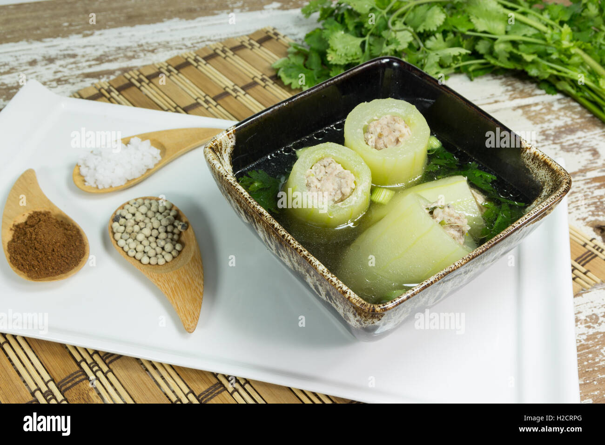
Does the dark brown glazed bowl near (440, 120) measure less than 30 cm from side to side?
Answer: Yes
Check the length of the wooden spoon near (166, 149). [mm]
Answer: 91 mm
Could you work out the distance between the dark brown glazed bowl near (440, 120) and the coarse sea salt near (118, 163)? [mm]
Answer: 183 mm
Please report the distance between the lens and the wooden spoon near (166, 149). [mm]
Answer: 485 mm
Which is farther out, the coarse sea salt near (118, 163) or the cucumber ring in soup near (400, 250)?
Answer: The coarse sea salt
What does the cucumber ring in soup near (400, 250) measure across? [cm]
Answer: 3.4 cm
